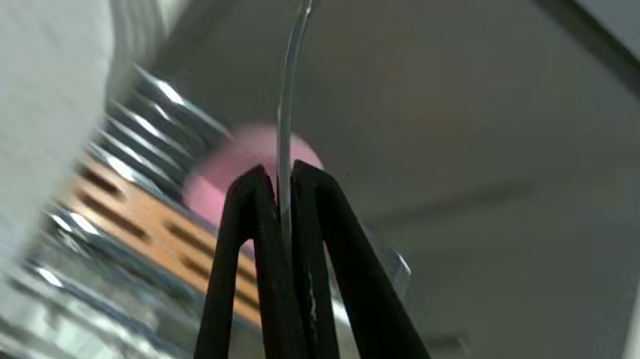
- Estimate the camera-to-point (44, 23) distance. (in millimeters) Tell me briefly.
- 187 millimeters or so.
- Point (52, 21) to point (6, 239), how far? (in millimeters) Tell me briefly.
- Roughly 71 millimeters.
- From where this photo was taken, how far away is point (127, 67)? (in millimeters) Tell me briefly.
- It's roughly 203 millimeters from the lens.
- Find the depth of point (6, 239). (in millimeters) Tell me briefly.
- It's about 166 millimeters away.
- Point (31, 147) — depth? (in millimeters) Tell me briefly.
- I'd estimate 176 millimeters.
